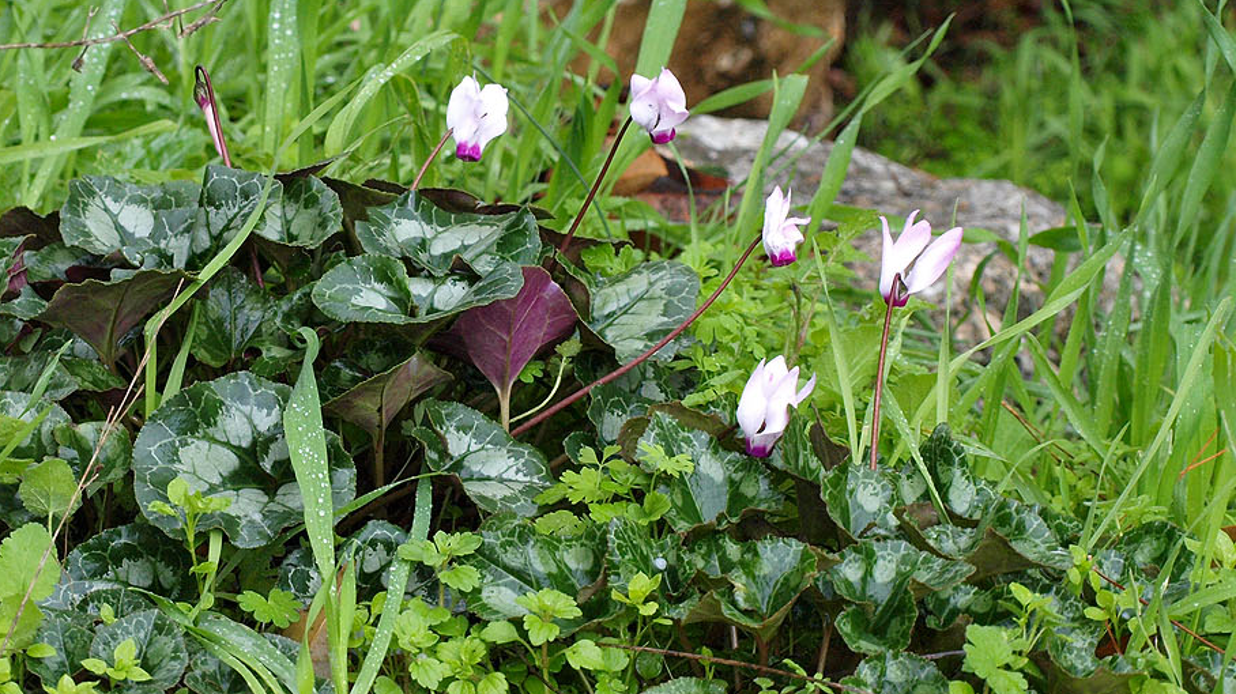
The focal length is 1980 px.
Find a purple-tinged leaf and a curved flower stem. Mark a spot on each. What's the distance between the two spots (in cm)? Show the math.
Purple-tinged leaf: at (512, 329), depth ≈ 78.0 cm
Curved flower stem: at (639, 358), depth ≈ 78.7 cm
Offset across the image ≈ 5.1 cm
Depth offset = 78.7 - 78.0 = 0.7 cm
Total distance = sqrt(offset across the image^2 + depth offset^2) = sqrt(5.1^2 + 0.7^2) = 5.1 cm
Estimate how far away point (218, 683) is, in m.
0.688
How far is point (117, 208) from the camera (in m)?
0.806
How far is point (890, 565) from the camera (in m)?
0.694
